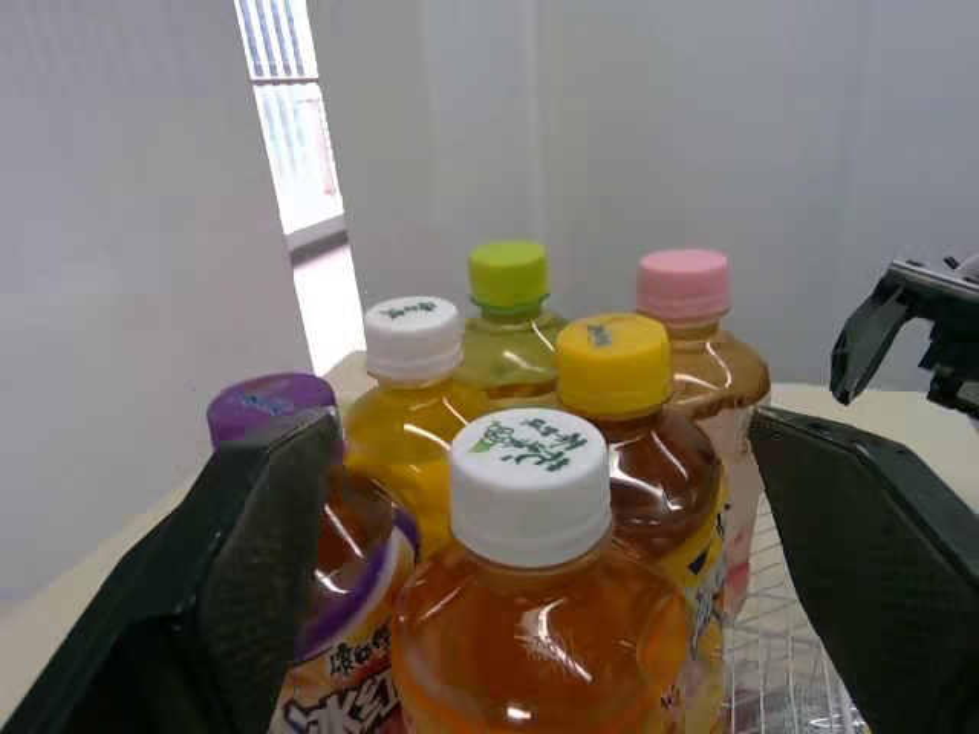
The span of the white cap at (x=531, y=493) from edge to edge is 27 millimeters.
